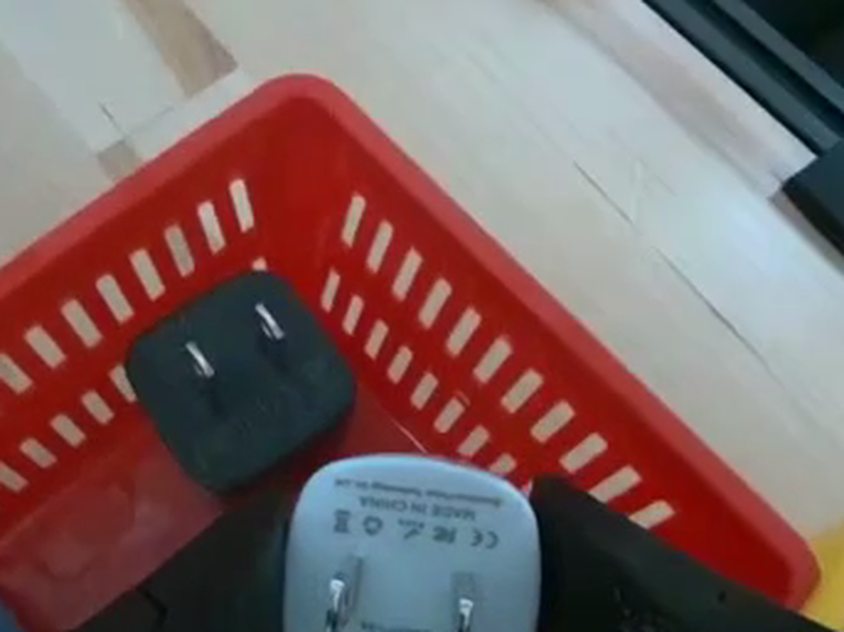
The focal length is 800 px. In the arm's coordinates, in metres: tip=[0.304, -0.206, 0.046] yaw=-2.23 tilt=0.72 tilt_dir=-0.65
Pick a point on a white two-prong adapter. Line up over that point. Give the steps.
White two-prong adapter: pixel (412, 584)
Where the gripper would land: (411, 511)
Gap right in the picture ≈ -0.001 m
Gap up in the picture ≈ -0.011 m
Picture right, in the arm's axes = (cos(yaw), sin(yaw)) = (cos(-2.23), sin(-2.23)) = (-0.612, -0.790)
Picture up, in the arm's axes = (-sin(yaw), cos(yaw)) = (0.790, -0.612)
Move = gap right · picture right + gap up · picture up = -0.001 · (-0.612, -0.790) + (-0.011) · (0.790, -0.612) = (-0.008, 0.008) m
Goal = tip + move = (0.304, -0.206) + (-0.008, 0.008) = (0.296, -0.198) m
Distance to move = √((-0.008)² + 0.008²) = 0.011 m
Lined up before moving (within 0.02 m)? 0.011 < 0.02, so yes
